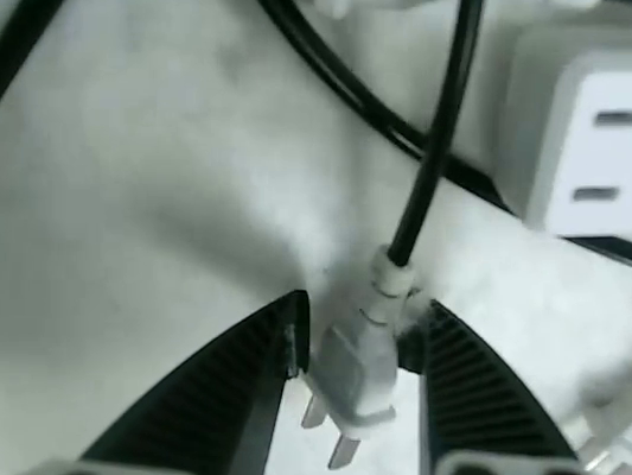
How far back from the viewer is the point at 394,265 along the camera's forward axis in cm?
9.9

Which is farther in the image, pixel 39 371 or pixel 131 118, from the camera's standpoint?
pixel 39 371

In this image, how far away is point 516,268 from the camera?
10.9cm

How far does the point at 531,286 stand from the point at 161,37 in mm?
86

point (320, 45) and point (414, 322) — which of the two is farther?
point (414, 322)

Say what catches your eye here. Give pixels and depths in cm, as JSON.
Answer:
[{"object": "white outlet socket", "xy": [611, 149], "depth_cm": 7.3}, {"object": "white two-prong plug", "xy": [350, 367], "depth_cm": 11.0}]

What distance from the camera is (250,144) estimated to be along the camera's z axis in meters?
0.10

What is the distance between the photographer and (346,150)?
0.10 meters

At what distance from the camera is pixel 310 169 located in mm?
101

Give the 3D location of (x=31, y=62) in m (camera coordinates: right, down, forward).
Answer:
(-0.048, -0.030, 0.094)

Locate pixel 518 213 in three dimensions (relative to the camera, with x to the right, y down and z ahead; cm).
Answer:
(3.3, -0.4, 8.7)

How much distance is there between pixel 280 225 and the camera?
0.11 metres

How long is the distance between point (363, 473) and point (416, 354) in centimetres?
5.6

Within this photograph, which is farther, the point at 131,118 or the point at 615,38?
the point at 131,118

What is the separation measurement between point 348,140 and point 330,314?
0.04 metres

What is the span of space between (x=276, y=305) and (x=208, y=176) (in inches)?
1.21

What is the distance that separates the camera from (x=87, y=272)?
11.7cm

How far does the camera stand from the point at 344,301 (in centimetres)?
11.6
